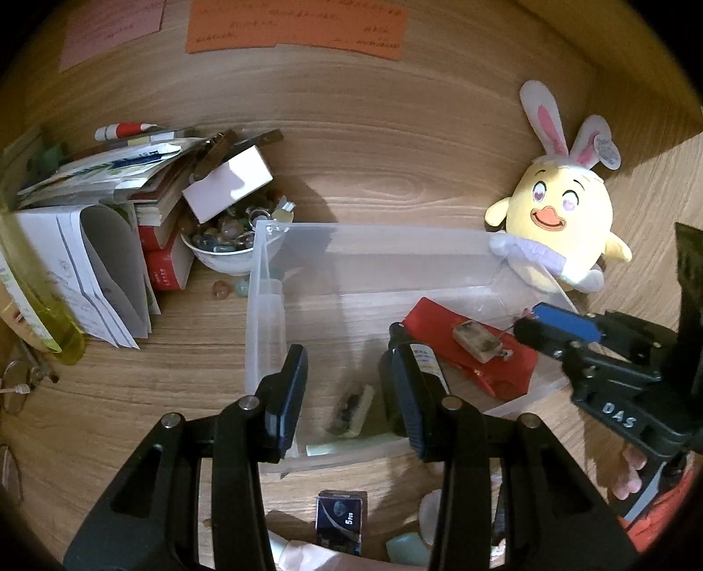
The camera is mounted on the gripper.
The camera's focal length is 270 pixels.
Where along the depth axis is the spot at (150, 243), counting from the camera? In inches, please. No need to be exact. I'd estimate 7 inches.
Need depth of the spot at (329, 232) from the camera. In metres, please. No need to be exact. The spot at (329, 232) sits about 0.20 metres away.
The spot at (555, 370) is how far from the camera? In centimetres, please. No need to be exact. Roughly 19 centimetres from the viewpoint.
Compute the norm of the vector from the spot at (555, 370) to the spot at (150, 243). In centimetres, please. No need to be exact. Close to 37 centimetres.
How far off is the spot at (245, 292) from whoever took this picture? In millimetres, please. The camera is 233 millimetres from the spot at (245, 292).
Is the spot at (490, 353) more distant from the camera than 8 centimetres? Yes.
